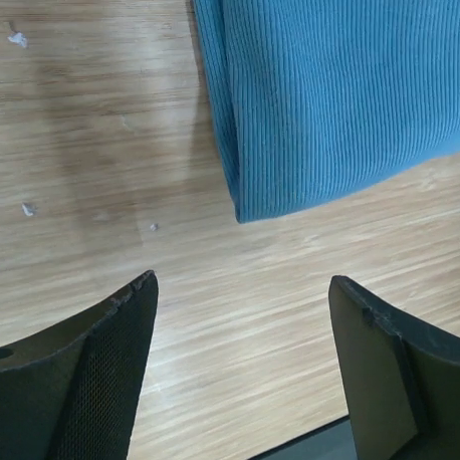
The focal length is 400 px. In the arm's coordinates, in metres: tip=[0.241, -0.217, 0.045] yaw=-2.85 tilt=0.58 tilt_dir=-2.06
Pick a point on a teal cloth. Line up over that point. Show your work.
Teal cloth: pixel (339, 87)
Spot straight below the gripper: (214, 241)
Error right in the picture ≈ 0.046 m
Error up in the picture ≈ 0.066 m
Picture right, in the arm's axes = (cos(yaw), sin(yaw)) = (cos(-2.85), sin(-2.85)) = (-0.958, -0.287)
Picture up, in the arm's axes = (-sin(yaw), cos(yaw)) = (0.287, -0.958)
Move = error right × picture right + error up × picture up = 0.046 × (-0.958, -0.287) + 0.066 × (0.287, -0.958) = (-0.025, -0.076) m
Target = tip + move = (0.241, -0.217) + (-0.025, -0.076) = (0.216, -0.293) m
Length of the move = √((-0.025)² + (-0.076)²) = 0.080 m
Lined up to begin with (within 0.02 m)? 0.080 ≥ 0.02, so no
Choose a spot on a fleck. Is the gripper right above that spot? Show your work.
Fleck: pixel (29, 208)
Spot straight below the gripper: (214, 241)
Error right in the picture ≈ -0.068 m
Error up in the picture ≈ 0.029 m
Picture right, in the arm's axes = (cos(yaw), sin(yaw)) = (cos(-2.85), sin(-2.85)) = (-0.958, -0.287)
Picture up, in the arm's axes = (-sin(yaw), cos(yaw)) = (0.287, -0.958)
Move = error right × picture right + error up × picture up = -0.068 × (-0.958, -0.287) + 0.029 × (0.287, -0.958) = (0.073, -0.008) m
Target = tip + move = (0.241, -0.217) + (0.073, -0.008) = (0.314, -0.225) m
Length of the move = √(0.073² + (-0.008)²) = 0.073 m
Lined up (within 0.02 m)? 0.073 ≥ 0.02, so no
